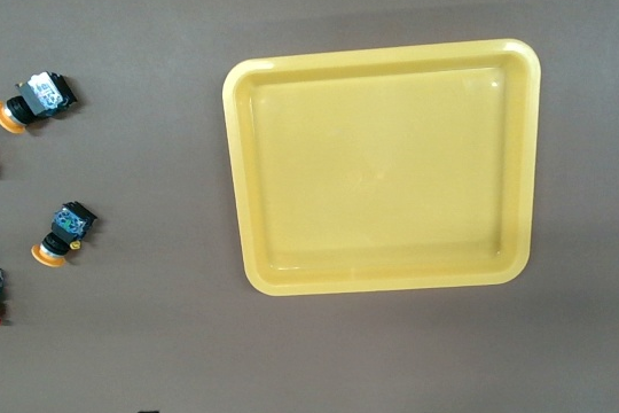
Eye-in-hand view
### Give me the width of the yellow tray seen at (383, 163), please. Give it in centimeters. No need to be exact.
33 centimeters

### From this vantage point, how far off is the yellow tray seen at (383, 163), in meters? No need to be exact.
0.52 meters

